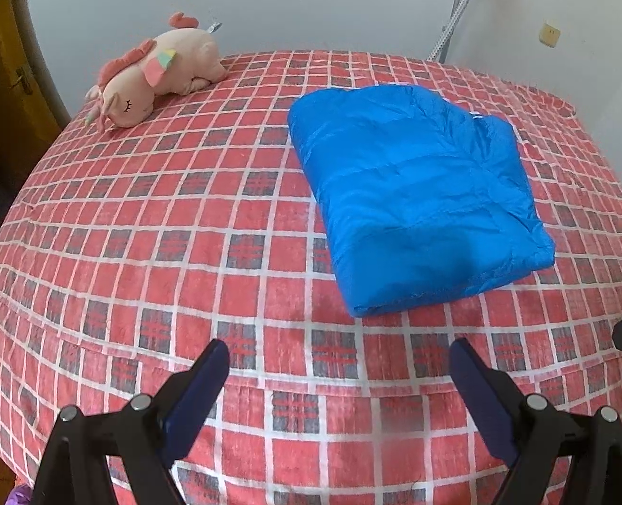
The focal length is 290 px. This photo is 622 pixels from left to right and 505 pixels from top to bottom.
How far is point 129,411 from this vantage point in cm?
6.7

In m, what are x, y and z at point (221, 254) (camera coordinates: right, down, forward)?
(-0.099, 0.002, 0.313)

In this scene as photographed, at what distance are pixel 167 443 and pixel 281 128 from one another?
0.440 m

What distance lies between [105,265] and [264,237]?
0.714ft

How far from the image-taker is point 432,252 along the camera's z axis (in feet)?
0.715

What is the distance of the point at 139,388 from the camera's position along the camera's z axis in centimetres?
23.7

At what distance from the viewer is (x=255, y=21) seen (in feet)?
2.659

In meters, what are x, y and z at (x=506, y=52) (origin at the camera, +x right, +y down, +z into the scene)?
(0.738, -0.814, 0.757)

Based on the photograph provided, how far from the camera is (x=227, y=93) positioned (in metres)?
0.506

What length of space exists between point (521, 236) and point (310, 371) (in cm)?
22.9

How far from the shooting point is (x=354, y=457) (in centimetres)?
20.6

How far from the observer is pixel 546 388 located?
0.720ft

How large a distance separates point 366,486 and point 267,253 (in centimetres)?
25.1

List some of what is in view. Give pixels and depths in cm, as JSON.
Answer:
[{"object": "blue puffer jacket", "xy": [415, 191], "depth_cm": 24.4}, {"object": "pink plush unicorn", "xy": [157, 77], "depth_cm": 41.7}, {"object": "red checked bed", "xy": [172, 248], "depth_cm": 32.0}]

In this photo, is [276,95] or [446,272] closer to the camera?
[446,272]

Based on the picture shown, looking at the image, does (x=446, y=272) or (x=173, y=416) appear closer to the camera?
(x=173, y=416)

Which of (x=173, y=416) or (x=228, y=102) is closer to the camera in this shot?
(x=173, y=416)

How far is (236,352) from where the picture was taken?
0.258 meters
